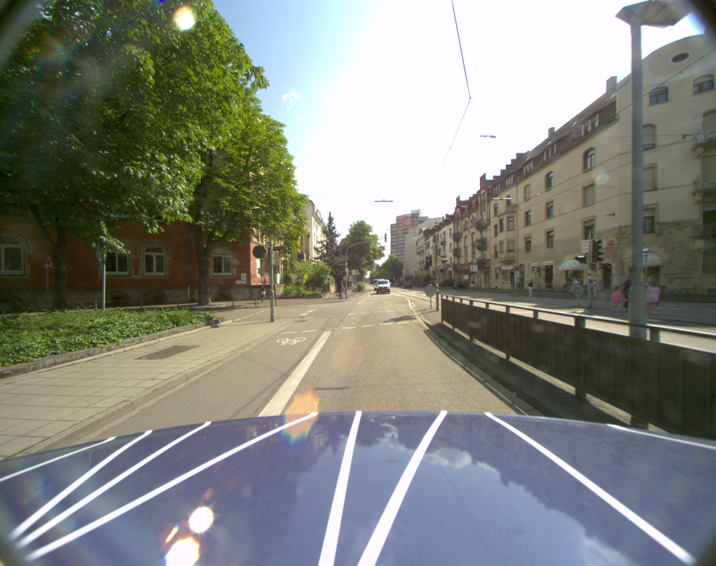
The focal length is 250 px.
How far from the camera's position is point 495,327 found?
183 inches

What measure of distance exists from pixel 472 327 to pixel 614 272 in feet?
85.0

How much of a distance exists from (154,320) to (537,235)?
38.1 meters

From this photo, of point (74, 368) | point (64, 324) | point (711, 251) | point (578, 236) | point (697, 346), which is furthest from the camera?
point (578, 236)

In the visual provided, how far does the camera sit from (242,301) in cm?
2097

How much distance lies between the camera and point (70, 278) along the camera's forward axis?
15779 mm

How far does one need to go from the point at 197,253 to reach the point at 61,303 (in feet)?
22.7

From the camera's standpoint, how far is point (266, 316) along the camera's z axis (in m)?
13.2

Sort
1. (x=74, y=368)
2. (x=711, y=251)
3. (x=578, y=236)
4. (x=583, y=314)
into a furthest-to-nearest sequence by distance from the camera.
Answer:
(x=578, y=236) > (x=711, y=251) > (x=583, y=314) > (x=74, y=368)

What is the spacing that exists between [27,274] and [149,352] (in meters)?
16.2

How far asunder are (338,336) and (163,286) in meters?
17.5

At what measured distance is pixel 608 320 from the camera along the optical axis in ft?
31.6

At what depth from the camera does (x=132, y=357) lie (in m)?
5.85

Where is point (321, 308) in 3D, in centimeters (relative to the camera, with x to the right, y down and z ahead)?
(-247, 151, 1666)

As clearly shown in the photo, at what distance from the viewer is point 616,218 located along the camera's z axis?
859 inches

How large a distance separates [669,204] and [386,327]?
1079 inches

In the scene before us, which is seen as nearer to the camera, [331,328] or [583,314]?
[331,328]

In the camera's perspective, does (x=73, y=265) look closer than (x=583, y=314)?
No

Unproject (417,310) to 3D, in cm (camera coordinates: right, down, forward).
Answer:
(323, 139, 1404)

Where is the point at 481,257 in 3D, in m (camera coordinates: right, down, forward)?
(22.44, -5.21, 46.12)

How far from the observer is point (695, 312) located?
1174 cm

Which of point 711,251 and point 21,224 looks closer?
point 21,224

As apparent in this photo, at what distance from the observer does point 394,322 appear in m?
10.4
